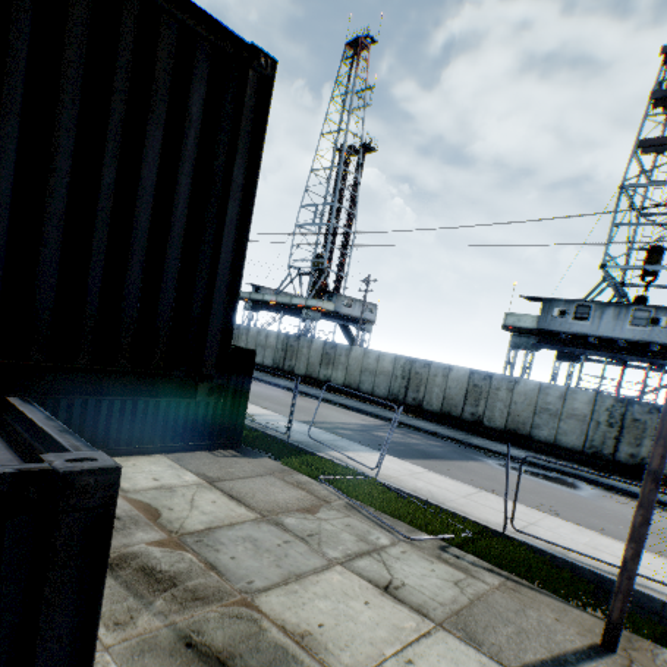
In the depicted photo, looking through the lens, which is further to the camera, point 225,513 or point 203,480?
point 203,480

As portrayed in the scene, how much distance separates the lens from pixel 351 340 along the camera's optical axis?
60496 mm

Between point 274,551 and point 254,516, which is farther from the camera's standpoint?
point 254,516

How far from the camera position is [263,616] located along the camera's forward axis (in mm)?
5807

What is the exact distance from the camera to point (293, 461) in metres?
13.2

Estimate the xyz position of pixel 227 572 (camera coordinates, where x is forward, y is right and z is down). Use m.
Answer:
(6.70, -1.60, 3.63)

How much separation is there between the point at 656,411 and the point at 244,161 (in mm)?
22548

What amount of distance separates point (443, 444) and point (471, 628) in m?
15.4

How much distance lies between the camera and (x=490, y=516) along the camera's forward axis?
1185 cm

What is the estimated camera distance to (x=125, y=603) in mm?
5486

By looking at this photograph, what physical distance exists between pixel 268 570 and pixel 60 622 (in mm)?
5602

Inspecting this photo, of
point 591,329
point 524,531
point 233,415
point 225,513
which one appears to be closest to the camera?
point 225,513

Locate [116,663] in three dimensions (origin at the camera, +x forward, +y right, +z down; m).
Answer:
(4.49, -2.29, 3.48)

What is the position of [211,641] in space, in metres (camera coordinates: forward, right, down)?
(5.13, -1.44, 3.65)

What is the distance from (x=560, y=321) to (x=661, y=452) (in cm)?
2196

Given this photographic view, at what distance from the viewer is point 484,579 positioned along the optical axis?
8200 millimetres

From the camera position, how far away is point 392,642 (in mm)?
5824

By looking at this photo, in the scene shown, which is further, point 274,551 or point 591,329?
point 591,329

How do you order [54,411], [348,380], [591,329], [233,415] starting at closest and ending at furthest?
[54,411], [233,415], [591,329], [348,380]

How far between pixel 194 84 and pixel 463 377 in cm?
2450

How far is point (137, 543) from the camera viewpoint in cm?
701

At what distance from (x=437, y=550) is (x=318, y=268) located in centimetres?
4630

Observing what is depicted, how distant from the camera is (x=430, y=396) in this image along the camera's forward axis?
90.4 feet
